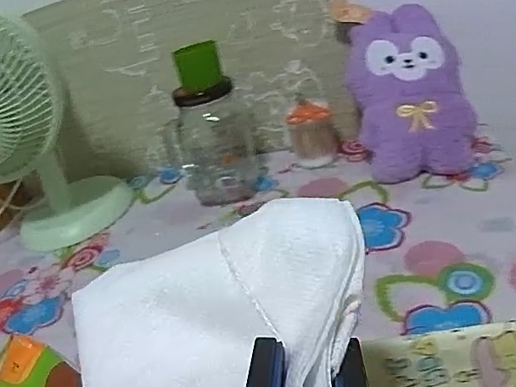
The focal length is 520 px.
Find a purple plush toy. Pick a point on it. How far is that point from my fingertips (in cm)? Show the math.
Where the fingertips would meet: pixel (307, 367), depth ≈ 12.9 cm
Purple plush toy: pixel (403, 80), depth ≈ 56.1 cm
Ahead = object depth - fingertip depth = 56.1 - 12.9 = 43.2 cm
Right of the fingertips ≈ 11.1 cm
Down from the fingertips ≈ -19.6 cm
Total distance = √(ahead² + right² + down²) = √(43.2² + 11.1² + (-19.6)²) = 48.7 cm
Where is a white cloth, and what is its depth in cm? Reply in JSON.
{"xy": [168, 329], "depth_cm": 12.8}
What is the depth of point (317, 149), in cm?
64.8
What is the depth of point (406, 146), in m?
0.56
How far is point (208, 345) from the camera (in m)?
0.12
